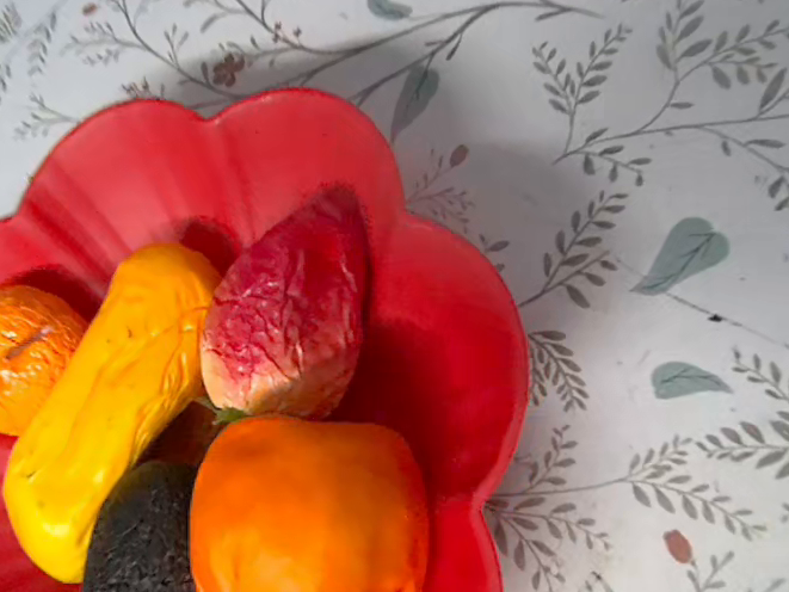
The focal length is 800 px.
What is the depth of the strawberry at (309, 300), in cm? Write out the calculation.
Physical span ~ 4.9 cm
Opposite edges: (219, 285), (367, 310)
Span in pixels = sqrt((367 - 219)**2 + (310 - 285)**2) = 150 px
Distance = focal length * physical span / span in pixels = 800 * 4.9 / 150 = 26.1 cm
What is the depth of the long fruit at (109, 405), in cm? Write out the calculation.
Physical span ~ 4.0 cm
Opposite edges: (60, 376), (158, 435)
Span in pixels = sqrt((158 - 60)**2 + (435 - 376)**2) = 114 px
Distance = focal length * physical span / span in pixels = 800 * 4.0 / 114 = 28.1 cm
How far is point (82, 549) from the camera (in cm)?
27.6
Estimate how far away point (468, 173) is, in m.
0.30
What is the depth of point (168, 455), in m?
0.30
